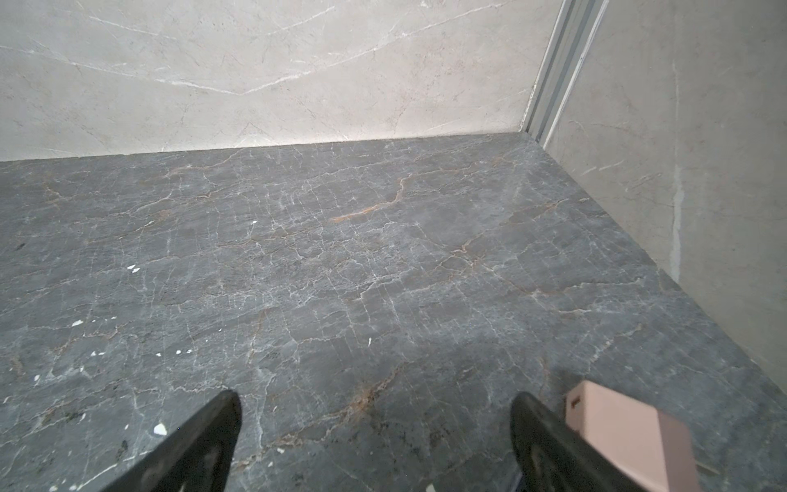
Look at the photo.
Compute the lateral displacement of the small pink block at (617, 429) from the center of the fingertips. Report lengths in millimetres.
right 121 millimetres
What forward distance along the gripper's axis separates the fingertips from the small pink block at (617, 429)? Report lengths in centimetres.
about 2.1 centimetres
